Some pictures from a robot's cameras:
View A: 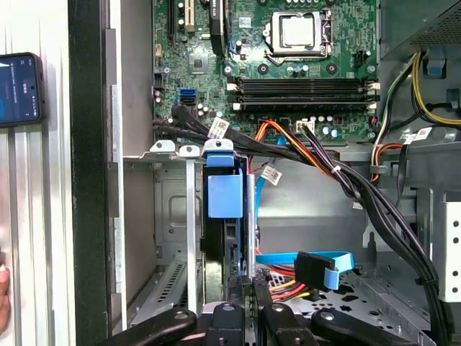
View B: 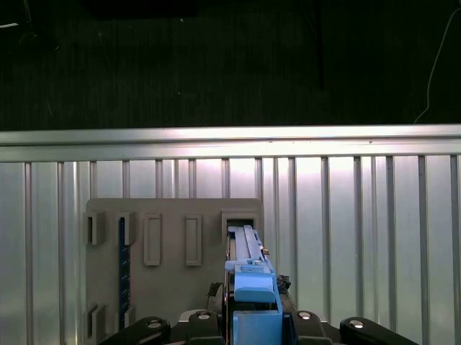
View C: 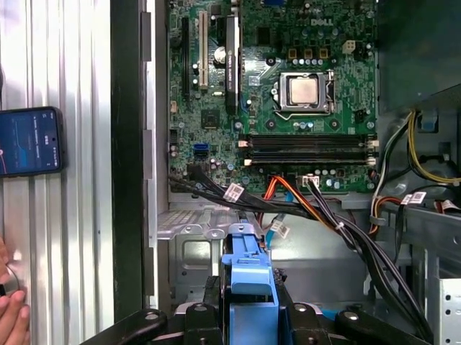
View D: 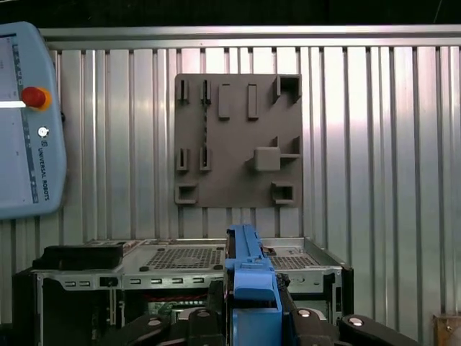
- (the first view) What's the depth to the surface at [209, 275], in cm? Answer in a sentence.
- The surface at [209, 275] sits about 18.0 centimetres away.
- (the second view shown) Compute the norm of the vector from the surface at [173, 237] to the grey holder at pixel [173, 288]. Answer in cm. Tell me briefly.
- Close to 6.0 centimetres.
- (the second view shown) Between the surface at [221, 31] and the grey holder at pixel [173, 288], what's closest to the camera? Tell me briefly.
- Going with the grey holder at pixel [173, 288].
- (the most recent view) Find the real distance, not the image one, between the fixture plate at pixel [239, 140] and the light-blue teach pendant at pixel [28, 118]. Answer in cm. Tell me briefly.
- Looks like 32.2 centimetres.
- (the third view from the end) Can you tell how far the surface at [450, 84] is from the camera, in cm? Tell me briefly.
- Approximately 116.1 centimetres.
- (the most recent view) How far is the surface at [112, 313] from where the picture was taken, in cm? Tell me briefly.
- Roughly 43.9 centimetres from the viewpoint.
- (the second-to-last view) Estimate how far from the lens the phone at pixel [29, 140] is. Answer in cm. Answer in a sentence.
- The depth is 33.5 centimetres.
